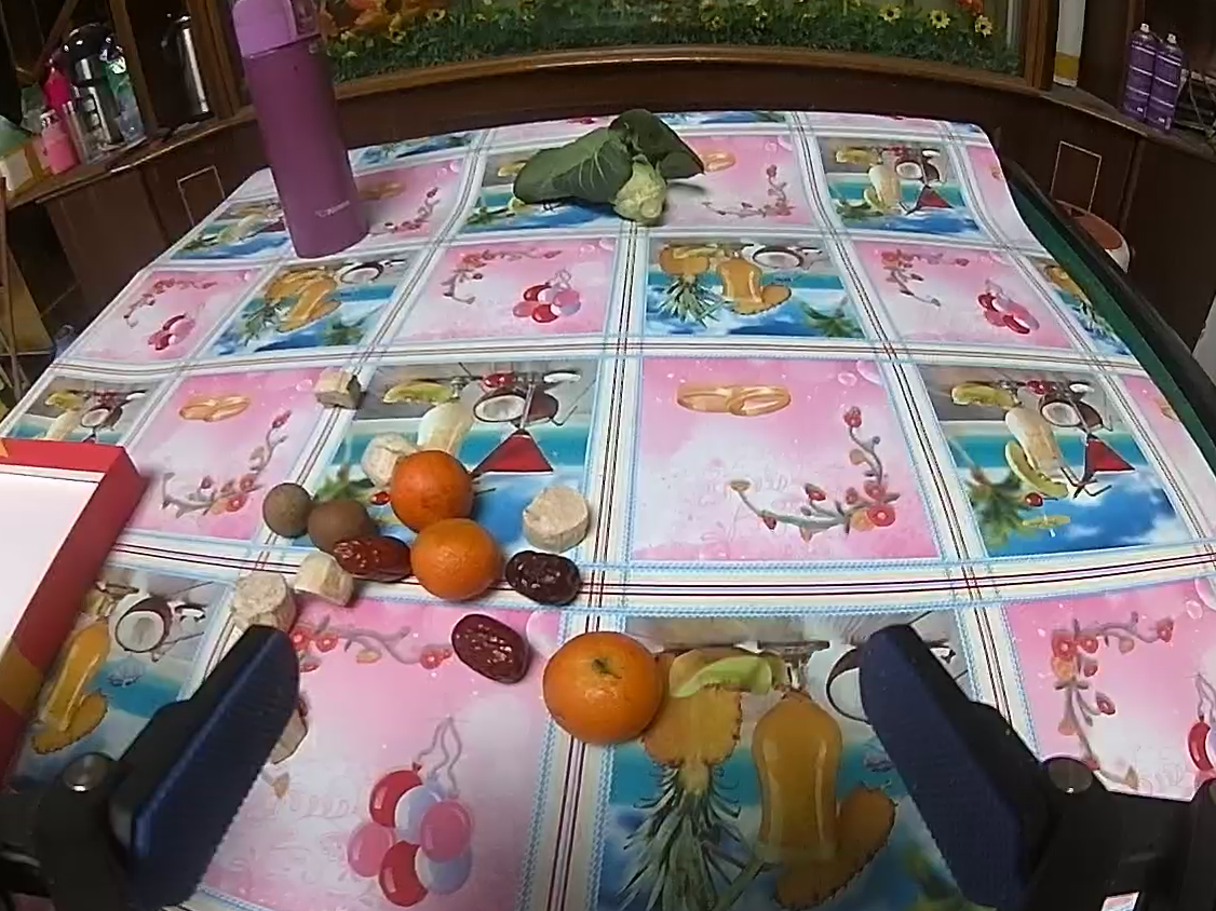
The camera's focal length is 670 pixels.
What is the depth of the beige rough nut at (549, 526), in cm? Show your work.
True size ≈ 2.6 cm
Edges: (532, 544), (580, 496)
Apparent size = sqrt((580 - 532)^2 + (544 - 496)^2) = 68 px
Depth = focal length * true size / apparent size = 670 * 2.6 / 68 = 25.6 cm
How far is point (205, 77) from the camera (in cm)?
122.3
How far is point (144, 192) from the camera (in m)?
1.240
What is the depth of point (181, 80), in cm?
128.6
